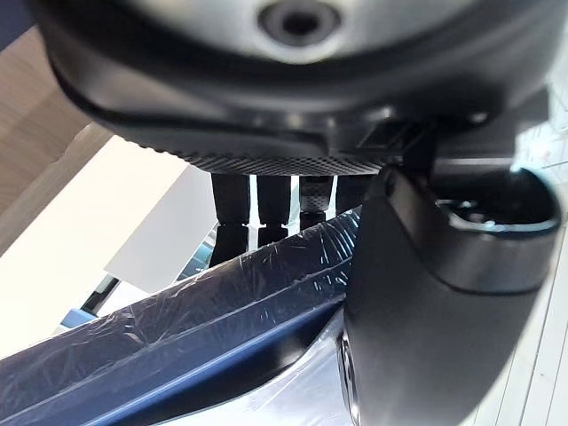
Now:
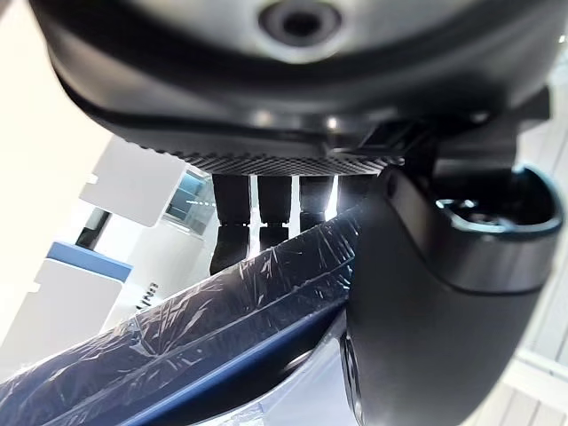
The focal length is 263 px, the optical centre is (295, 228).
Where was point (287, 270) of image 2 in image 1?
moved
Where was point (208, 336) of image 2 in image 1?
moved
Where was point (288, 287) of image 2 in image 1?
moved
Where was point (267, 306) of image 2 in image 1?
moved
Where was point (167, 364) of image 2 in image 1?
moved
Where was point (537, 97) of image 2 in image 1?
on the gripper
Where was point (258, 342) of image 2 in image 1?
moved
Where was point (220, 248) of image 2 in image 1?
on the gripper
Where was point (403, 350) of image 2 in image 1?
on the gripper
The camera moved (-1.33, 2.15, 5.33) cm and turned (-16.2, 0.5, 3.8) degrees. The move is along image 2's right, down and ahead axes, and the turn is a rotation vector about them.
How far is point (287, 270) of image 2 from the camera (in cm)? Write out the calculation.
Same point in image 1: it moved, so can't triangulate
Depth by eye ≈ 8.5 cm
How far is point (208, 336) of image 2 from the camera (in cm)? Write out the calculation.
Same point in image 1: it moved, so can't triangulate
Depth by eye ≈ 7.6 cm
